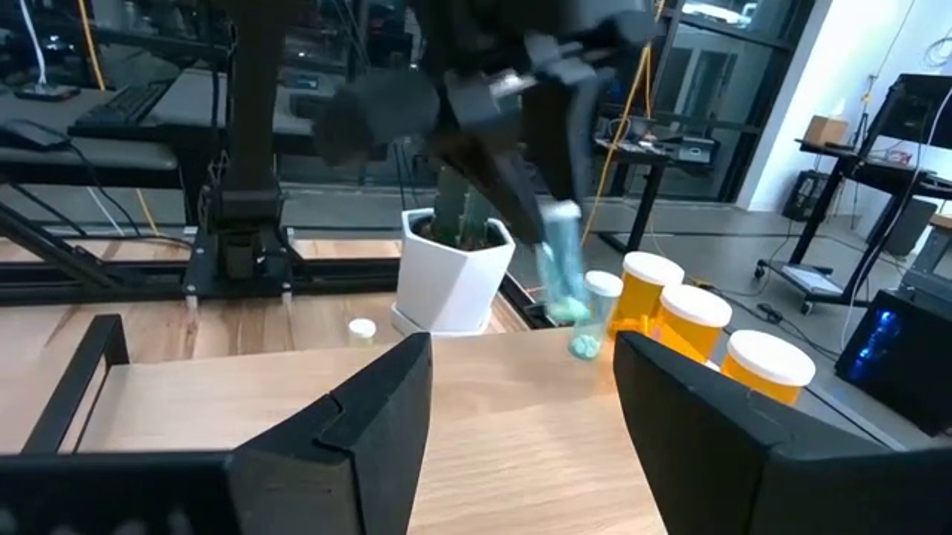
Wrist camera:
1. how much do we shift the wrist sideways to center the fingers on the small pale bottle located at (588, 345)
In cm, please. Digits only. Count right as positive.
+6.3
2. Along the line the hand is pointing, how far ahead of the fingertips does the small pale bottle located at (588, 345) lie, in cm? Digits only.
21.5
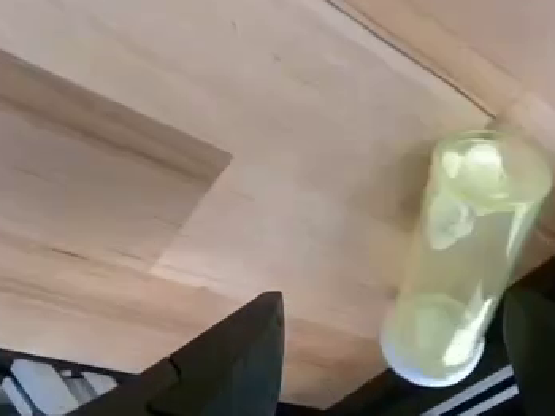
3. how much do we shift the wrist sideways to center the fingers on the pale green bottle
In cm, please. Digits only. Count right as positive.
+1.3
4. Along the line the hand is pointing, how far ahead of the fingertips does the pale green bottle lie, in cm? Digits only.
0.8
